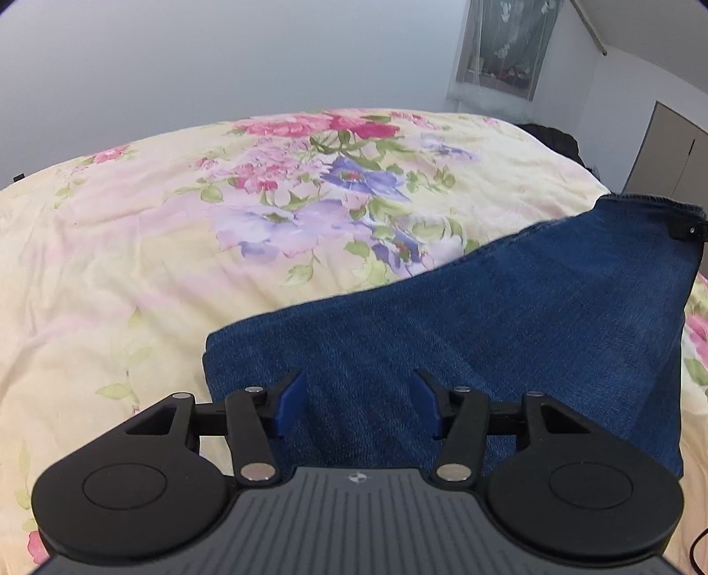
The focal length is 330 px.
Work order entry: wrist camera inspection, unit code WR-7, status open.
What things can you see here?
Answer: I can see dark blue fabric, a flowered bed cover, a black gripper with blue tips, pale walls, a curtained window and part of what looks like a cabinet.
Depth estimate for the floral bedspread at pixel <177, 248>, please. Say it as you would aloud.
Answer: Twenty-seven centimetres.
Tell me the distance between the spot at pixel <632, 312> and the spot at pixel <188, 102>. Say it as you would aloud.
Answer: One hundred sixty-seven centimetres.
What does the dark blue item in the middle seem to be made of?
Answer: It seems to be made of denim or a similar woven fabric.
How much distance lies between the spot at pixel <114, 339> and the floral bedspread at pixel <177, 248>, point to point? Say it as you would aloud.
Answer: Ten centimetres.
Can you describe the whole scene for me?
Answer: A piece of dark blue fabric lies on a bed with a cream floral cover, with one end raised at the right by something black. Behind the bed are pale walls, a small window with a sheer curtain and what looks like a cabinet. Black gripper parts with blue tips fill the bottom of the view.
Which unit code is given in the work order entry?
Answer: The unit code given is WR-7.
